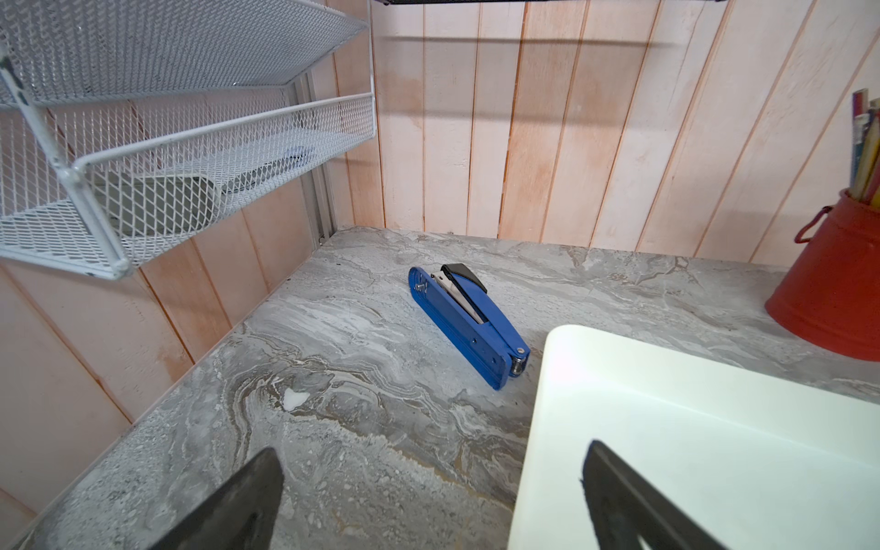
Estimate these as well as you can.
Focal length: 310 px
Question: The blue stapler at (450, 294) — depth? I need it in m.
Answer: 0.304 m

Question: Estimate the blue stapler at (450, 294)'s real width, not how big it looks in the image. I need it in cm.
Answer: 5.2 cm

